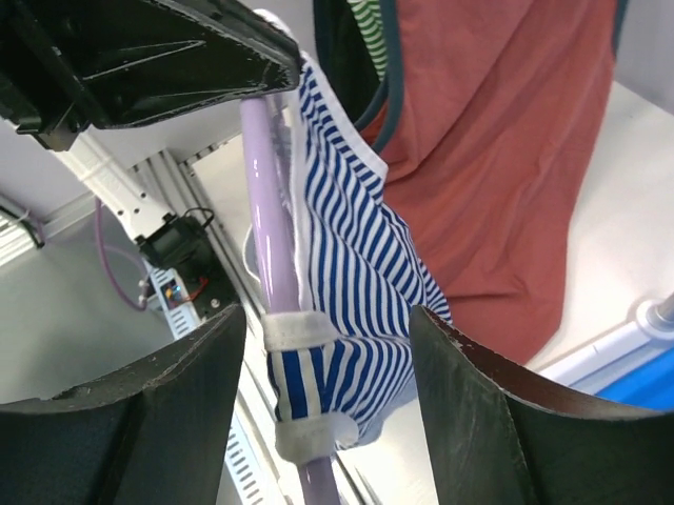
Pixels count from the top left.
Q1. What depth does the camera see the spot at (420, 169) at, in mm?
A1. Depth: 544 mm.

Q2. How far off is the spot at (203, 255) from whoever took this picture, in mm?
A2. Approximately 655 mm.

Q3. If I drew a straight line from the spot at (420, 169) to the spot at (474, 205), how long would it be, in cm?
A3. approx 9.2 cm

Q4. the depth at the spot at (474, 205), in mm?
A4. It's about 565 mm away.

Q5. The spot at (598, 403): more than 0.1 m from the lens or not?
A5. nope

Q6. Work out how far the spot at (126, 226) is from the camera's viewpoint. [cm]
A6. Roughly 54.2 cm from the viewpoint.

